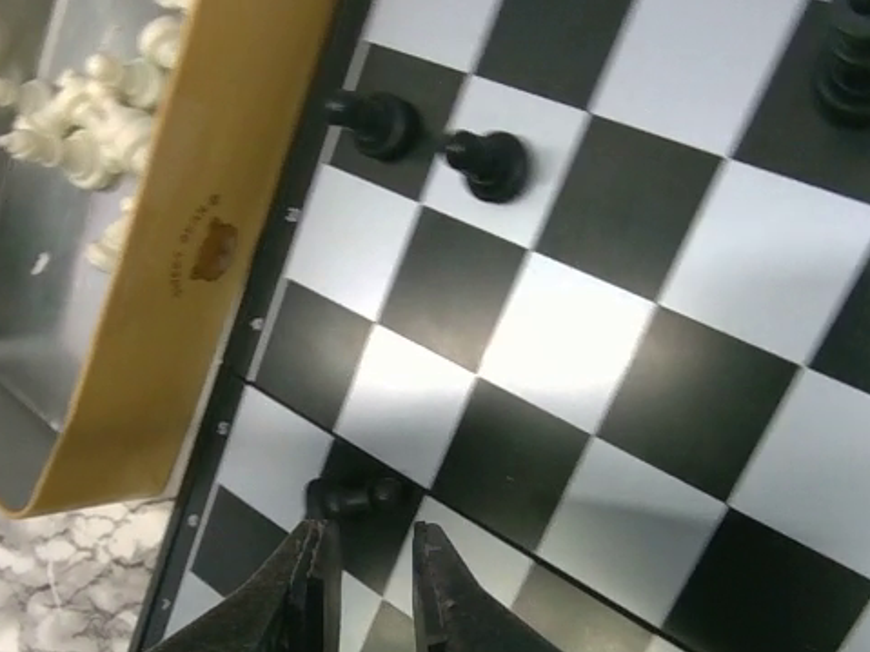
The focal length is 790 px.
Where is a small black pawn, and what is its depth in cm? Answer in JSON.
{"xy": [491, 158], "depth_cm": 17.1}
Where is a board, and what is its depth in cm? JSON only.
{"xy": [752, 391], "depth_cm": 16.0}
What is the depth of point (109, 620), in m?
0.291
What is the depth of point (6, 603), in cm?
32.2
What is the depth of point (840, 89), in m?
0.140
